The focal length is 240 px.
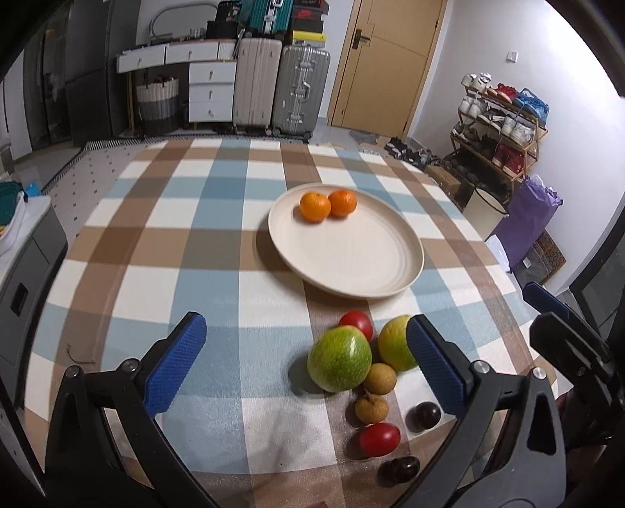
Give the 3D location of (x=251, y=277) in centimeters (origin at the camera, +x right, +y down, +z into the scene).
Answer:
(-6.1, 3.5, 26.3)

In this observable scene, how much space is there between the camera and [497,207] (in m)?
1.150

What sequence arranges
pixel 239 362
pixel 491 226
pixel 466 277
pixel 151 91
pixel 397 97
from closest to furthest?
pixel 239 362 < pixel 466 277 < pixel 491 226 < pixel 151 91 < pixel 397 97

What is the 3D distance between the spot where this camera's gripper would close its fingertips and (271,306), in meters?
0.119

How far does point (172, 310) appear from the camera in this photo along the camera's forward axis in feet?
0.694

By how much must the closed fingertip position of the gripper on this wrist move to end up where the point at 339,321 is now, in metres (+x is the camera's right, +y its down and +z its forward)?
(0.033, 0.039, 0.096)

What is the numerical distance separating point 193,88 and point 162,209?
1873 millimetres

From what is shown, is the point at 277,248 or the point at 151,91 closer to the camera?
the point at 277,248

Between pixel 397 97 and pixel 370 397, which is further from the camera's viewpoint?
pixel 397 97

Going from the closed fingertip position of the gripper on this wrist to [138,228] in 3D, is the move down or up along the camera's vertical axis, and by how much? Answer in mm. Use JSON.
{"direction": "up", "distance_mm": 58}

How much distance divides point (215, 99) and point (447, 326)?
7.017ft

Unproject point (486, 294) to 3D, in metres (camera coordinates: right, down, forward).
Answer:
(0.301, 0.081, 0.313)

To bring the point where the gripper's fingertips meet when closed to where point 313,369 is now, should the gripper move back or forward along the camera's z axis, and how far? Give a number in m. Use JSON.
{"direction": "forward", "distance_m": 0.042}

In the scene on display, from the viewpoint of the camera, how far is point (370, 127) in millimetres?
2776

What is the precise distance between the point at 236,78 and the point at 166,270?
6.448 feet

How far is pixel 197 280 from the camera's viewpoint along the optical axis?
0.799 feet

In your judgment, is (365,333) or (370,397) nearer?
(370,397)

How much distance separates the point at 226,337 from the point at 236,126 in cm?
209.2

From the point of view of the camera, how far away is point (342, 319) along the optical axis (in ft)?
0.734

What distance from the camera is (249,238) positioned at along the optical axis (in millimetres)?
306

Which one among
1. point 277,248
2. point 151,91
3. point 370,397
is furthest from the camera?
point 151,91

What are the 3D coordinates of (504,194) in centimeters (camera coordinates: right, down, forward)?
(135.6, -34.9, 120.6)

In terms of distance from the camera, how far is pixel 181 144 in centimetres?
48.4

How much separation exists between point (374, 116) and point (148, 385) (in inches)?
128.22

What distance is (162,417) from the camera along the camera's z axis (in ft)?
0.442

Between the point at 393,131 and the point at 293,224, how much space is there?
3145 millimetres

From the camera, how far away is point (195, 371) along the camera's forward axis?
17.5cm
